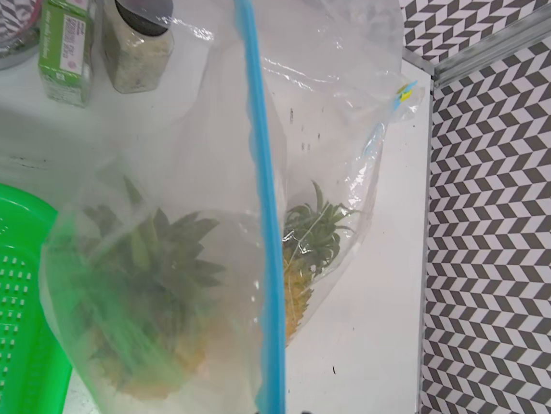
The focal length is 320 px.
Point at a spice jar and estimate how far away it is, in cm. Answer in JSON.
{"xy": [136, 27], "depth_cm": 26.8}
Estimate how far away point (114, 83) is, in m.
0.34
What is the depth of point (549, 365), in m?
0.50
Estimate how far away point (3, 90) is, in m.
0.30
